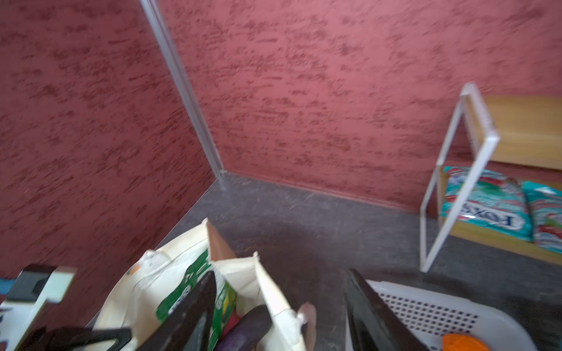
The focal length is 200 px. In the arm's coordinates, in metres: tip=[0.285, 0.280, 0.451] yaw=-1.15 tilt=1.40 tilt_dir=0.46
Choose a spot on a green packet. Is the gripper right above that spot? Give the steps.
Green packet: pixel (225, 301)
Where the gripper would land: below the picture
Error right in the picture ≈ -0.156 m
Error up in the picture ≈ 0.120 m
Picture right, in the arm's axes = (cos(yaw), sin(yaw)) = (cos(-1.15), sin(-1.15)) = (0.408, -0.913)
Picture up, in the arm's axes = (-sin(yaw), cos(yaw)) = (0.913, 0.408)
Move = error right × picture right + error up × picture up = -0.156 × (0.408, -0.913) + 0.120 × (0.913, 0.408) = (0.046, 0.191) m
New position = tip + move = (0.285, 0.280) + (0.046, 0.191) = (0.331, 0.471) m
Length of the move = √(0.046² + 0.191²) = 0.196 m
Lined up (within 0.02 m)? 0.196 ≥ 0.02, so no
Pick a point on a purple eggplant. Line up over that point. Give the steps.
Purple eggplant: pixel (244, 335)
Where the gripper would land: below the picture
Error right in the picture ≈ -0.109 m
Error up in the picture ≈ 0.066 m
Picture right, in the arm's axes = (cos(yaw), sin(yaw)) = (cos(-1.15), sin(-1.15)) = (0.408, -0.913)
Picture up, in the arm's axes = (-sin(yaw), cos(yaw)) = (0.913, 0.408)
Move = error right × picture right + error up × picture up = -0.109 × (0.408, -0.913) + 0.066 × (0.913, 0.408) = (0.016, 0.126) m
New position = tip + move = (0.285, 0.280) + (0.016, 0.126) = (0.301, 0.406) m
Length of the move = √(0.016² + 0.126²) = 0.127 m
Lined up before moving (within 0.02 m)? 0.127 ≥ 0.02, so no
